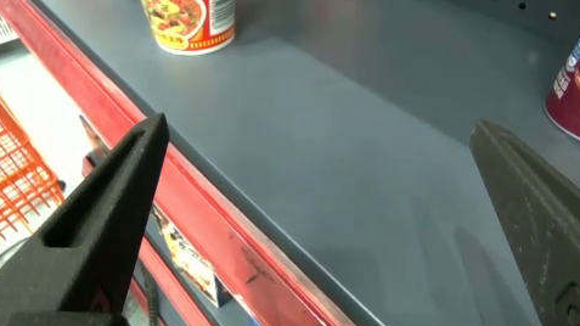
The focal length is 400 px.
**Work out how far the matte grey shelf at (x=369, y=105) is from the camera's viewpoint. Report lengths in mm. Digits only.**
289

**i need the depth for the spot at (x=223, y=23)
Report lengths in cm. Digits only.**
31.6

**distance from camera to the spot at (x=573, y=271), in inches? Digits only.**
3.1

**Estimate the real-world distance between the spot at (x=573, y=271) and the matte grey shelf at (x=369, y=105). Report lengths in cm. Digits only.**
21.9

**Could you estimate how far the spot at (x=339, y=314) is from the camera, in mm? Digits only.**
191

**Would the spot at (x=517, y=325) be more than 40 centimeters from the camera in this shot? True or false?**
False.

